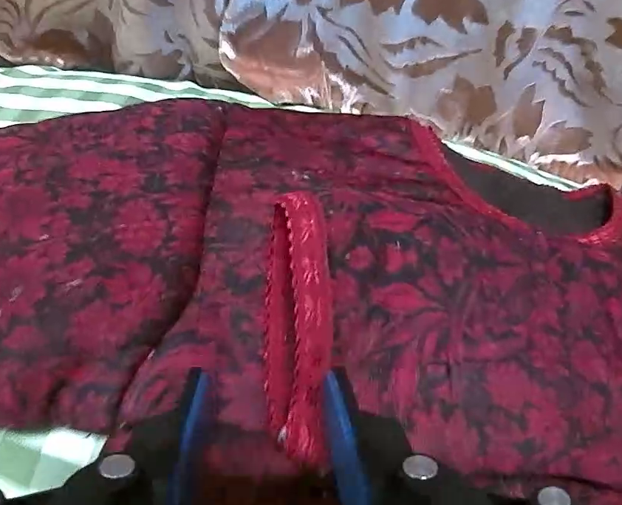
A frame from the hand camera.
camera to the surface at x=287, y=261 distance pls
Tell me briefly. Looking through the camera, the surface at x=287, y=261 is about 0.147 m away.
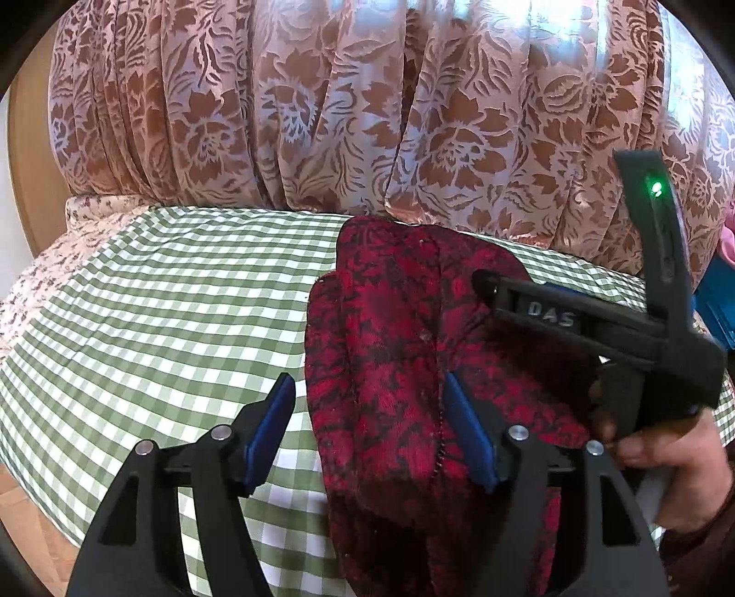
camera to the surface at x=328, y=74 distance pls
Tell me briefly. Looking through the camera, the surface at x=328, y=74 is about 0.302 m away.
